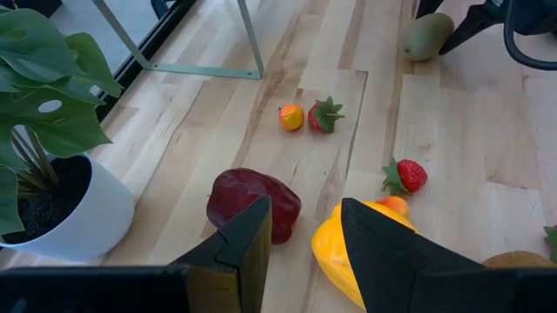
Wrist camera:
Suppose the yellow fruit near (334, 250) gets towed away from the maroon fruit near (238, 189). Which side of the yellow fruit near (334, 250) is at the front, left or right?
Right
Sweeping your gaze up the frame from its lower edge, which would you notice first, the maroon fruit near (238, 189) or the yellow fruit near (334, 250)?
The yellow fruit
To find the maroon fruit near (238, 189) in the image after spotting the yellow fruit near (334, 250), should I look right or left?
Left
